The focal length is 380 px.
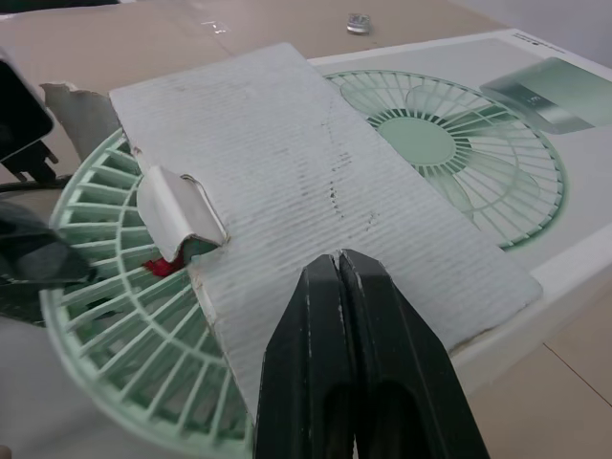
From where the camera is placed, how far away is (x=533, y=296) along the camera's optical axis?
0.10m

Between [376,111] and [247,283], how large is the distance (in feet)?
0.31

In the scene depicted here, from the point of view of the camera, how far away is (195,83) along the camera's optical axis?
150 millimetres

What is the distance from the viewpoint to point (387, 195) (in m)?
0.12

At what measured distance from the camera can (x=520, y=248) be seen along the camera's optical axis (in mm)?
113

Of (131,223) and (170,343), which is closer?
(170,343)

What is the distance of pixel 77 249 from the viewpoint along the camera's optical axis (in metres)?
0.11

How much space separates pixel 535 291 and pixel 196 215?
97 millimetres

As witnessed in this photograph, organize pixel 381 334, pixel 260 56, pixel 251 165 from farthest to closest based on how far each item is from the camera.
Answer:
1. pixel 260 56
2. pixel 251 165
3. pixel 381 334

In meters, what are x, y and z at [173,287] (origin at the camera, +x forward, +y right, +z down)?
(0.111, -0.038, 0.017)

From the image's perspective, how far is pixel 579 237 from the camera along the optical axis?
118 mm

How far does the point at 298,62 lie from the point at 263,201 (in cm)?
8.4

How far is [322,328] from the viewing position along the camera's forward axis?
0.07m

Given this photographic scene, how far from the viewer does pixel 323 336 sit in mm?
65

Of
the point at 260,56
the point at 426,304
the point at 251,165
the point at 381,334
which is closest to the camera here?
the point at 381,334

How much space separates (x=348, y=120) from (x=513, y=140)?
0.07 metres

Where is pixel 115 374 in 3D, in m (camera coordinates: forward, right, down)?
(0.098, -0.049, 0.038)

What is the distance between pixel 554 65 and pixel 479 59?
0.04 metres

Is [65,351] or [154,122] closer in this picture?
[65,351]

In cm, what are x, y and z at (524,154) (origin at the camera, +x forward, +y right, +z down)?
(14.5, 8.6, -2.9)

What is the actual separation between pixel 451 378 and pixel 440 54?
187 millimetres

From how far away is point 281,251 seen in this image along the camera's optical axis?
106 millimetres

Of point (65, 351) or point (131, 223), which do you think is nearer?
point (65, 351)
